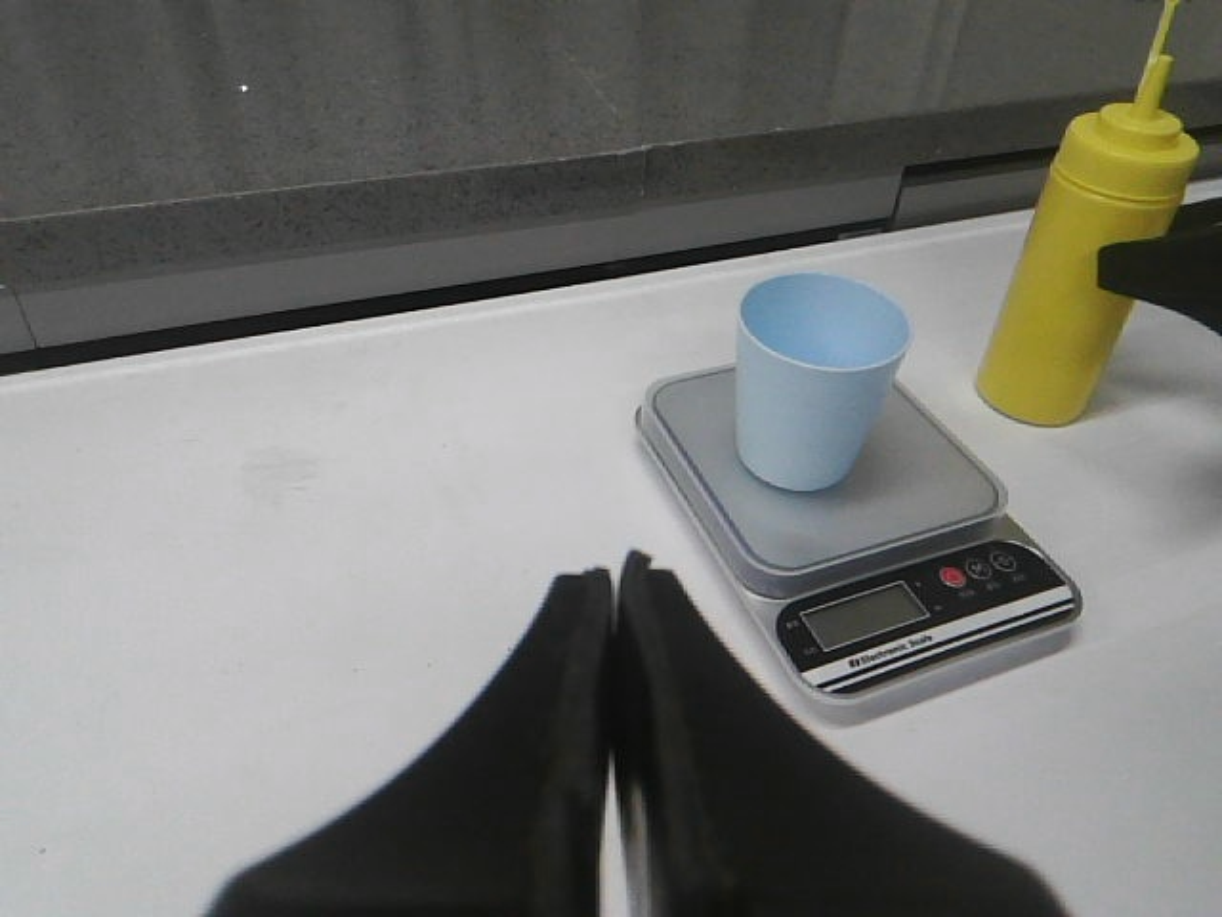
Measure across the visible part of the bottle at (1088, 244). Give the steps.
Physical size ~ 20.0 cm
Endpoints: (1014, 416), (1171, 57)
Apparent size = sqrt((1171 - 1014)**2 + (416 - 57)**2) = 392 px
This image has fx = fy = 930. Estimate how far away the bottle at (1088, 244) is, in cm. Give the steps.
Depth = focal length * physical size / apparent size = 930 * 20.0 / 392 = 47.4 cm
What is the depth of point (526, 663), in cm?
9.7
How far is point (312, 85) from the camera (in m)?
0.650
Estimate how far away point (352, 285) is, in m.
0.596
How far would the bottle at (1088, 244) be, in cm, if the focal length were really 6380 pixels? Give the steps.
Depth = focal length * physical size / apparent size = 6380 * 20.0 / 392 = 325.5 cm
